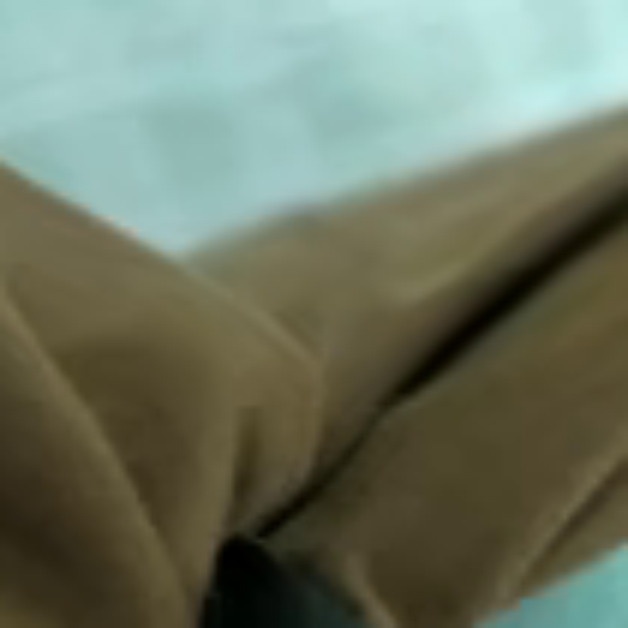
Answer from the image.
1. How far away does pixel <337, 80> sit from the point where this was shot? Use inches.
22.6 inches
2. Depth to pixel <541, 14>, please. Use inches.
25.8 inches
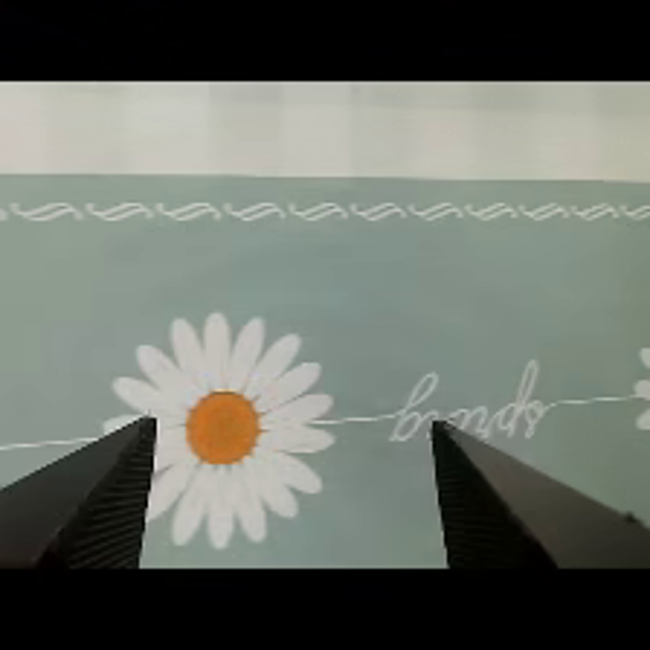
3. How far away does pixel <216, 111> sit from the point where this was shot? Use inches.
14.3 inches
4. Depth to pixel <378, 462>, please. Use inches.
15.0 inches
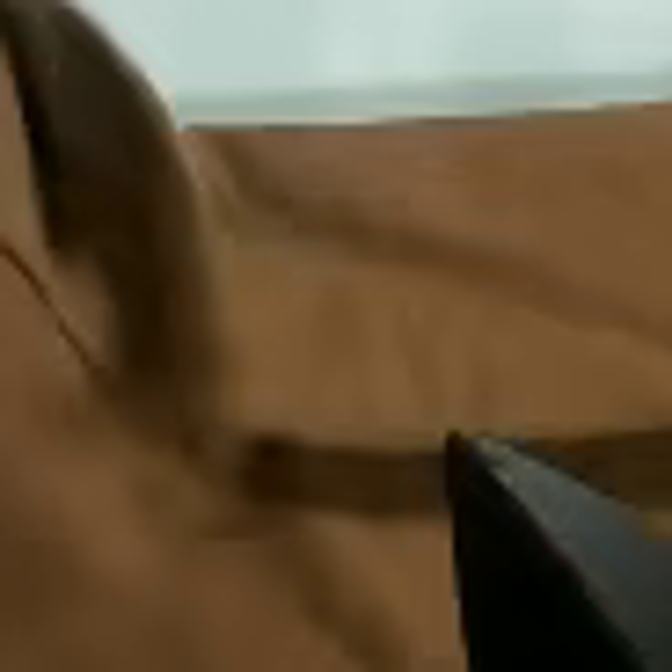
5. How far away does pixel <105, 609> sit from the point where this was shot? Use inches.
13.2 inches
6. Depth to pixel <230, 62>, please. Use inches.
15.1 inches
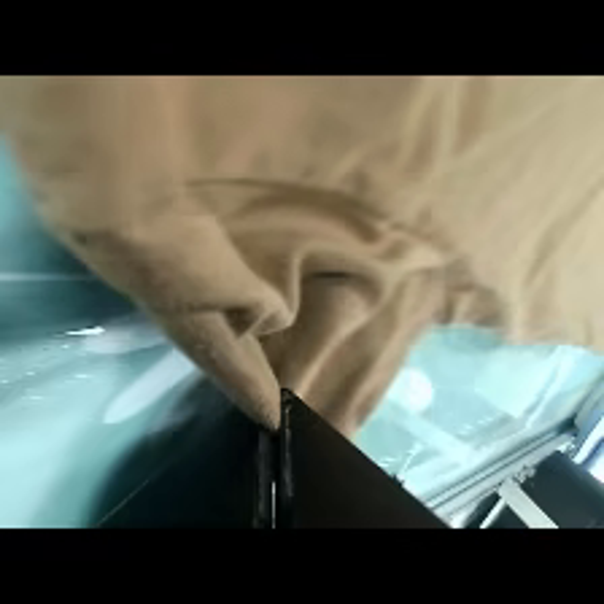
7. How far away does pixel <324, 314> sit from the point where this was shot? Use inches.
8.0 inches
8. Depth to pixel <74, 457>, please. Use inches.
6.8 inches
